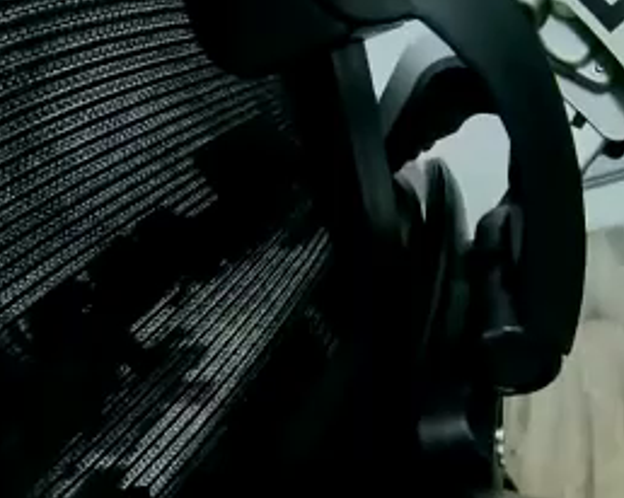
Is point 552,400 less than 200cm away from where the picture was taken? Yep.
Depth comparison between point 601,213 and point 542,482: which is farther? point 601,213
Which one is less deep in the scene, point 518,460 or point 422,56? point 422,56
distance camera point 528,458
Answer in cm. 95.7
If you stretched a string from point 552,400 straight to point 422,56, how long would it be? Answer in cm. 133.2
